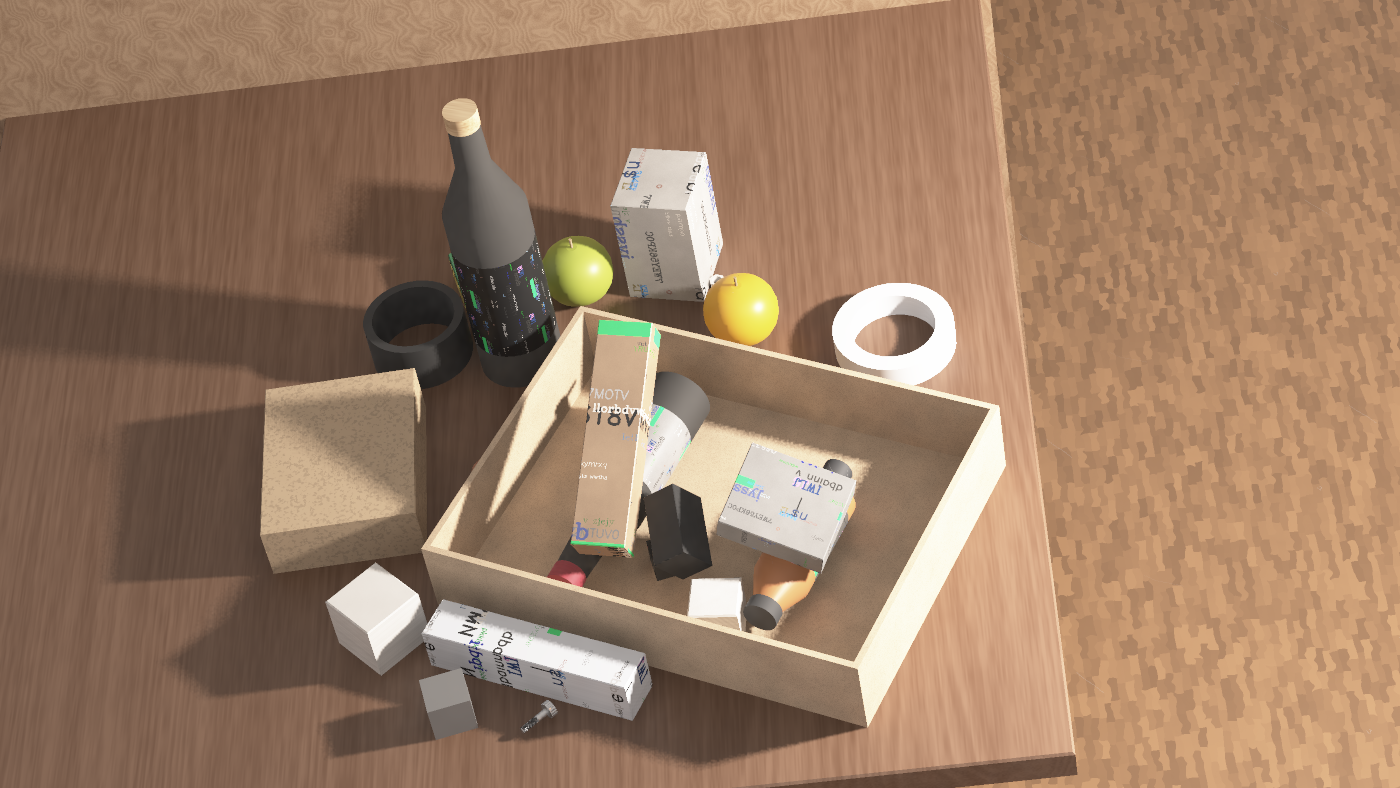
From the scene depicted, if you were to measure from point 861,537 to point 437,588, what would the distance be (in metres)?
0.36

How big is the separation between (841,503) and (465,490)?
0.33 m

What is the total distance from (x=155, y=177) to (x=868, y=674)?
101.3cm

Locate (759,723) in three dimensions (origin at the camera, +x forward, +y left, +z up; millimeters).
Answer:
(2769, -48, -268)

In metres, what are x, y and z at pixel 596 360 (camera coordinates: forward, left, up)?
(2.868, 0.087, 0.028)

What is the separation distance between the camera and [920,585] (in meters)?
2.79

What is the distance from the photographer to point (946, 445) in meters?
2.93

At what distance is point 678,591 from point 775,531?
4.82 inches

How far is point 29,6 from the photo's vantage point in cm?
334.1

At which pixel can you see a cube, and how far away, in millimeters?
(718,601), 2806 millimeters

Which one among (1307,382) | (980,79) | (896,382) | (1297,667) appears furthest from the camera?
(1307,382)

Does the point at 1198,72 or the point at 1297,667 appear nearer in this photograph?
the point at 1297,667

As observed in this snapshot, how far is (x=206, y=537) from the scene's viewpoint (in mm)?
3001

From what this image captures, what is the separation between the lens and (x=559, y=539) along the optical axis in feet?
9.63

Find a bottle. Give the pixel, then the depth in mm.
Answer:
(496, 256), 2958 mm

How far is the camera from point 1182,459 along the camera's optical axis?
390.8cm

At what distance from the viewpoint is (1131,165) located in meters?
4.26

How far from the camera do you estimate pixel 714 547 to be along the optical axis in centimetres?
290.4

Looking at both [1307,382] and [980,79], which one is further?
[1307,382]
